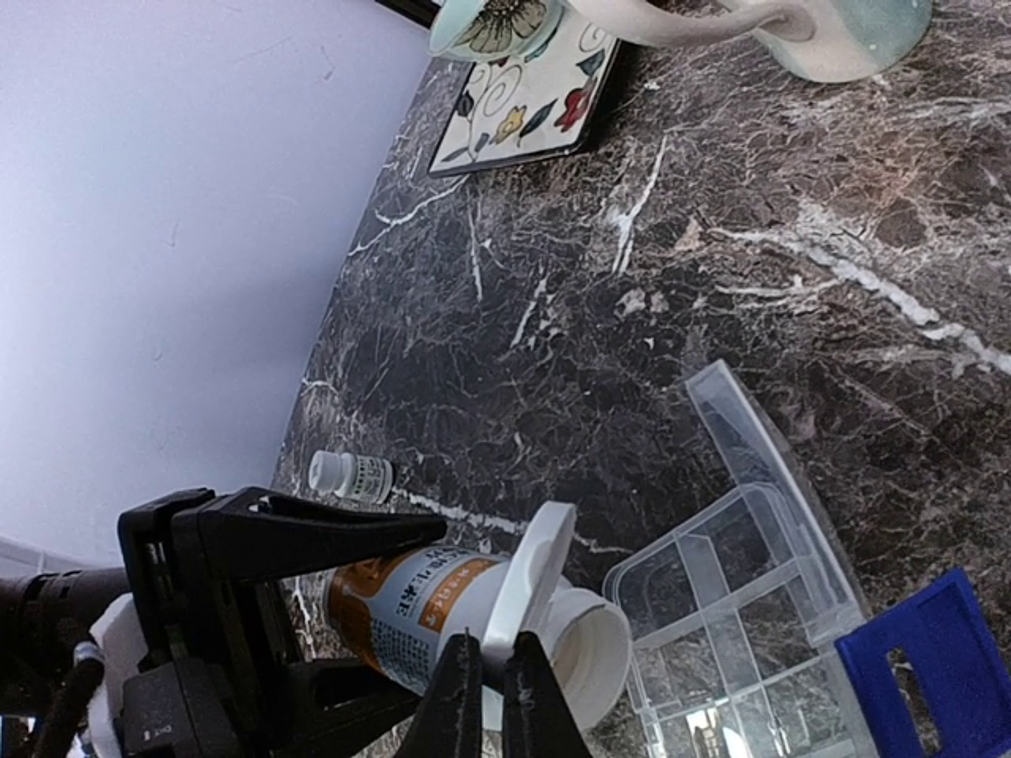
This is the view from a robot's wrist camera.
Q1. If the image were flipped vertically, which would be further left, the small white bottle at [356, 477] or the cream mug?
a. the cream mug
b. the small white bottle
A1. b

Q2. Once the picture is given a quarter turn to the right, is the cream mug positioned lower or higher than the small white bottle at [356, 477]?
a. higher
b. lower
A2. b

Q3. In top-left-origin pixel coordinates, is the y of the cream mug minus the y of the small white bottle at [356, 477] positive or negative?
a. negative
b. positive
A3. a

